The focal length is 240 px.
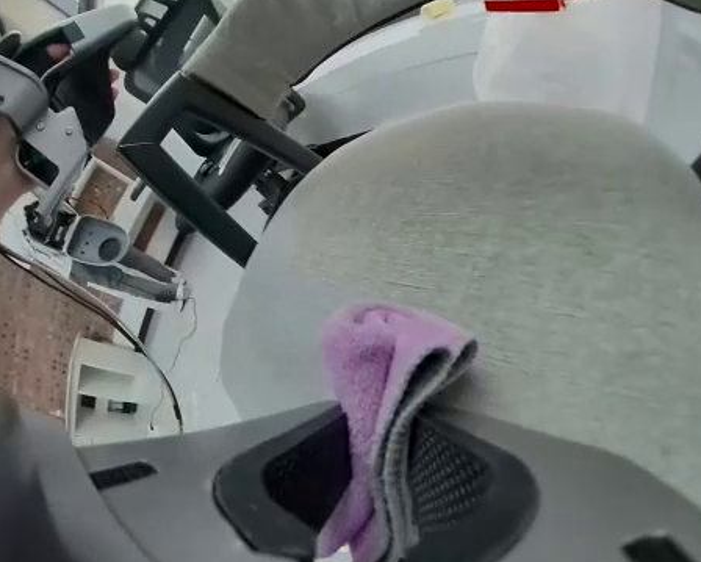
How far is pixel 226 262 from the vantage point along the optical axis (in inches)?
54.61

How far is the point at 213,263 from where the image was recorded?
58.66 inches

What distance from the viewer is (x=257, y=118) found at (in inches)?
10.45

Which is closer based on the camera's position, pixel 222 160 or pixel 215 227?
pixel 215 227

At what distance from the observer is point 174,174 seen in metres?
0.219

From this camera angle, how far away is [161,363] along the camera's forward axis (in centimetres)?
152.4

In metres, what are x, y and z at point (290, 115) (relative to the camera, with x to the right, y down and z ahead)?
(-0.225, -0.587, 0.741)

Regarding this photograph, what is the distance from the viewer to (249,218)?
1.414 meters

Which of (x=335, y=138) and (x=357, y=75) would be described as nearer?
(x=357, y=75)

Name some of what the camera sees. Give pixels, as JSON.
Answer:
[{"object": "seat", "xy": [531, 255]}, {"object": "cloth", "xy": [381, 379]}]

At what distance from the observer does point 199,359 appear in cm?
120.2

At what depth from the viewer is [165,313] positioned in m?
1.786

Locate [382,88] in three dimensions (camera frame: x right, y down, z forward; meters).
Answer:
(0.101, -0.716, 0.733)

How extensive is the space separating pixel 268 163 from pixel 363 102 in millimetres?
497

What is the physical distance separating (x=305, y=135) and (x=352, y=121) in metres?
0.307

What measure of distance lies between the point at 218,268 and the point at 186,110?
1.385 m

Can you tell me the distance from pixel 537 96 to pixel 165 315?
8.174ft

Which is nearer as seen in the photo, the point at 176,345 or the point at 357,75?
the point at 357,75
